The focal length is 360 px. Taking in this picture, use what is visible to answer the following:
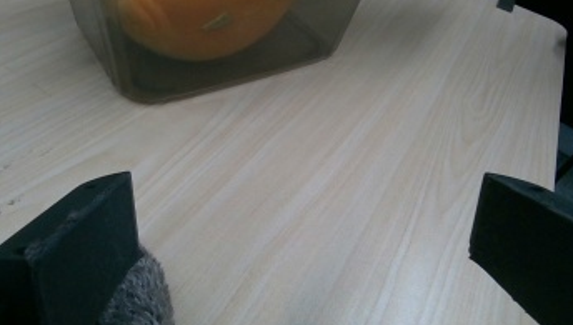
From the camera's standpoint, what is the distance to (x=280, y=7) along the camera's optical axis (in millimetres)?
242

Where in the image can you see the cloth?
(130, 320)

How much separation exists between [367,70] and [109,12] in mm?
216

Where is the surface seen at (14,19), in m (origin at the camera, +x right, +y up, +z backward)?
(-0.213, 0.112, -0.272)

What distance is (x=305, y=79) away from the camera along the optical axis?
0.980 ft

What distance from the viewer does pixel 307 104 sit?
27.8cm

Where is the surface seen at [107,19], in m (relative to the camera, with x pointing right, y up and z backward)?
(-0.098, 0.078, -0.192)

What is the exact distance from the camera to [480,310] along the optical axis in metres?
0.20

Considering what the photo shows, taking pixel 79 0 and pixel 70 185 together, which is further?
pixel 79 0

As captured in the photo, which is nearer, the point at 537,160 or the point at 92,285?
the point at 92,285

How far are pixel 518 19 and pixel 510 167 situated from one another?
30.1cm

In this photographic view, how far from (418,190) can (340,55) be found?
15.1cm

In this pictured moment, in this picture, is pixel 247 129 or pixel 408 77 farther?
pixel 408 77

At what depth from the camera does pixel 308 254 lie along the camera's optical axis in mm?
197

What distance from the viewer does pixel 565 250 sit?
0.211ft

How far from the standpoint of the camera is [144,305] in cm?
13.5

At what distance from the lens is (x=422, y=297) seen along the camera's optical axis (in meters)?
0.19
